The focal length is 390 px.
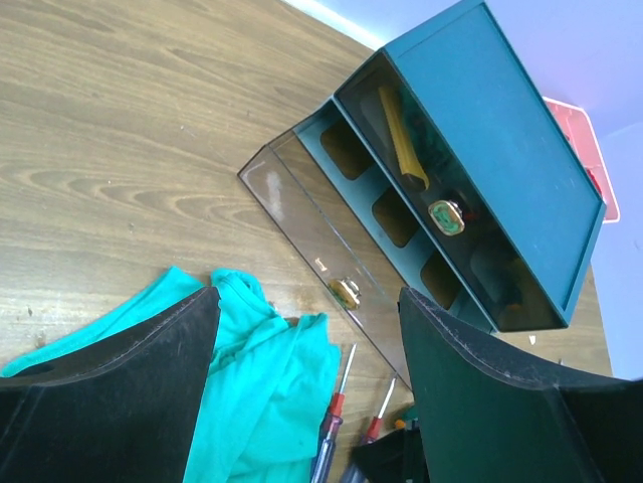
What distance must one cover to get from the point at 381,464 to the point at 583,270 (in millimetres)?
306

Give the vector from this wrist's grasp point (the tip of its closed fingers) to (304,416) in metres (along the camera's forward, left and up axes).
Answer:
(0.181, 0.010, -0.124)

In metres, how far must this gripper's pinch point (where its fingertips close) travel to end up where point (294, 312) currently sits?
0.269

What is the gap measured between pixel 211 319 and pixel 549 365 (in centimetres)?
10.5

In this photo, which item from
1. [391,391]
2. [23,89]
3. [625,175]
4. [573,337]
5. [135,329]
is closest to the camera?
[135,329]

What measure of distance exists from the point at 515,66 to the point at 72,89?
0.481 m

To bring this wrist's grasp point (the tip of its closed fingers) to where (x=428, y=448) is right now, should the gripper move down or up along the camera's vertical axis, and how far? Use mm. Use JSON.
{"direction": "down", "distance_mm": 39}

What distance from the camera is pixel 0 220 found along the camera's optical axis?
0.963ft

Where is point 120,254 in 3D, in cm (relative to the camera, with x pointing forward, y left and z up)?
(33.3, 17.4, -0.7)

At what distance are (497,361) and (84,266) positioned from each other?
33.0 cm

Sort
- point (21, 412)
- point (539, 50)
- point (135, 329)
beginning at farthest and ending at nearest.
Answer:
point (539, 50), point (135, 329), point (21, 412)

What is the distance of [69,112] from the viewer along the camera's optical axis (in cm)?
33.7

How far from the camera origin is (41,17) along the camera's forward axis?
1.127 feet

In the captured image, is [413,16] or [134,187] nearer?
[134,187]

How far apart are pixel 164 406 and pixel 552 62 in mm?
788

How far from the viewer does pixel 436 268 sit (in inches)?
21.16

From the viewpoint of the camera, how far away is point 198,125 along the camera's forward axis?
0.402 metres

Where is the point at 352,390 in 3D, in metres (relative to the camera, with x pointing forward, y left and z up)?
(0.427, -0.030, -0.157)

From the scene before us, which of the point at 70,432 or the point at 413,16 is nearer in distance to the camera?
the point at 70,432

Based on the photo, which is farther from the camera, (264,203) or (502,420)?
(264,203)

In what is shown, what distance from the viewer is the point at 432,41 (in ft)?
1.254

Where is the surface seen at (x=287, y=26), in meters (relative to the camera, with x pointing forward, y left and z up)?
(0.503, 0.047, 0.283)

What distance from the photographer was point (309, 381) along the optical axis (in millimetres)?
332

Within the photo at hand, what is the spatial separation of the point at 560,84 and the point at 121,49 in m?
0.717

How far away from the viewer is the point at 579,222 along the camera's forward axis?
1.549 feet

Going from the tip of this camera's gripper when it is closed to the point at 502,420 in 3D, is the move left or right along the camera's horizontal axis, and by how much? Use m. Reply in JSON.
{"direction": "right", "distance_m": 0.036}

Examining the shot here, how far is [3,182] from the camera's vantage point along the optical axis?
30.0 cm
